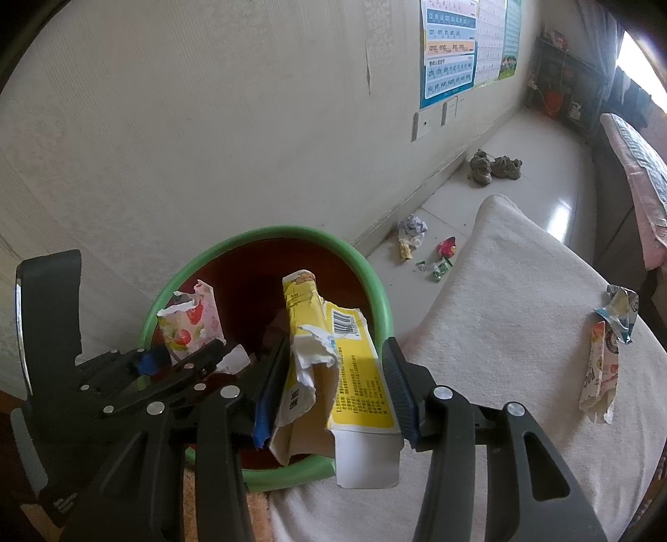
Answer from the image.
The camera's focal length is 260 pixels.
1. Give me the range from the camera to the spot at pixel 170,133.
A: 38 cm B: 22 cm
B
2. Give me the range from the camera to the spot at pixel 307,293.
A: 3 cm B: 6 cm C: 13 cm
C
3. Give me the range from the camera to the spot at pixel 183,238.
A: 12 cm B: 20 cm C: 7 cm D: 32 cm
D
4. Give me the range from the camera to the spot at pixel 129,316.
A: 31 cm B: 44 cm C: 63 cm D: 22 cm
A
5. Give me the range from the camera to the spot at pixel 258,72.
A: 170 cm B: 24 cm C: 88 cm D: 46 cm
B
